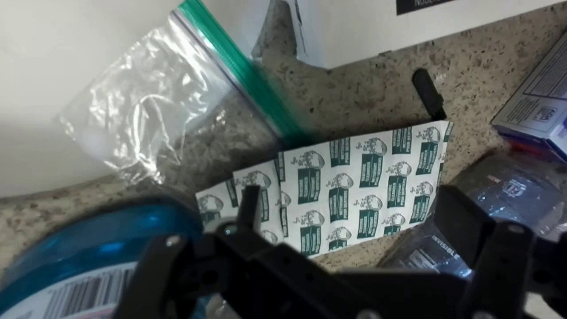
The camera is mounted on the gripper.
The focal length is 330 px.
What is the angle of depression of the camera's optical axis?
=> 61°.
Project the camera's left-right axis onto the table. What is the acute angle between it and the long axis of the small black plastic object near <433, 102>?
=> 52°.
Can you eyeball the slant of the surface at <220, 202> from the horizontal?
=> 5°.
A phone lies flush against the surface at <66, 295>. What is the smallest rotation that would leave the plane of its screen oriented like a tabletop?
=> 78°.
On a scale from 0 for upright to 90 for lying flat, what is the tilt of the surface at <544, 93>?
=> 9°.
